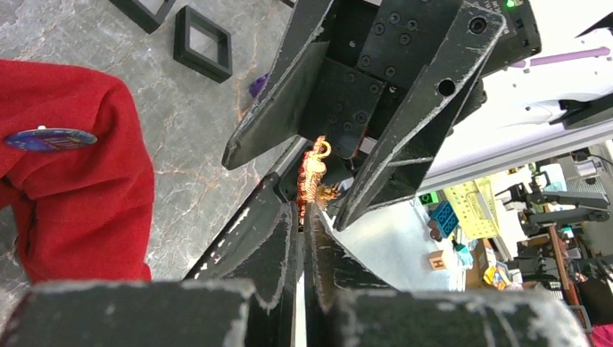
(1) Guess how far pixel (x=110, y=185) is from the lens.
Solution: About 25.0 cm
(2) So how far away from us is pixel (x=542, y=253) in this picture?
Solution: About 388.6 cm
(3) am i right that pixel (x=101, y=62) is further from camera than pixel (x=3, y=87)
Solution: Yes
